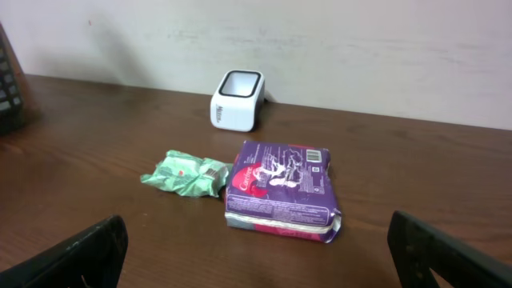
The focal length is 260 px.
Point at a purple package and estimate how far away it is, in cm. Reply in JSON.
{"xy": [282, 203], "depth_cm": 26.8}
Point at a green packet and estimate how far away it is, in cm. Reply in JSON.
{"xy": [187, 175], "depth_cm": 33.9}
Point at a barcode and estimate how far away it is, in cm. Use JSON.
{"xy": [314, 154], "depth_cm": 33.7}
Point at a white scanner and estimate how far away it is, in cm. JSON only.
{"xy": [238, 96], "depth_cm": 48.7}
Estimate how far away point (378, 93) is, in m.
0.541
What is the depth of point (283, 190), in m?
0.279
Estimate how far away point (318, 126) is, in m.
0.520
